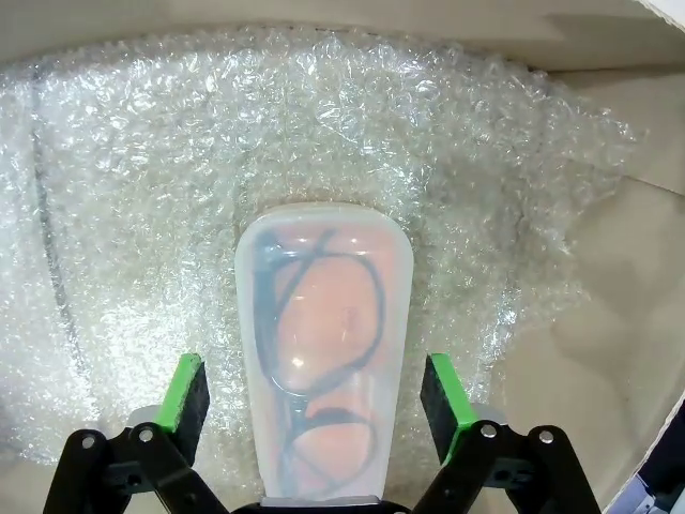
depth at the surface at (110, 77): 11.4 cm.
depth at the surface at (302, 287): 13.1 cm.
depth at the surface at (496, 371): 17.1 cm.
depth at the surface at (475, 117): 13.2 cm.
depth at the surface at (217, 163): 13.3 cm.
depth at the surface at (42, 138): 11.8 cm.
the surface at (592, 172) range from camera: 11.6 cm.
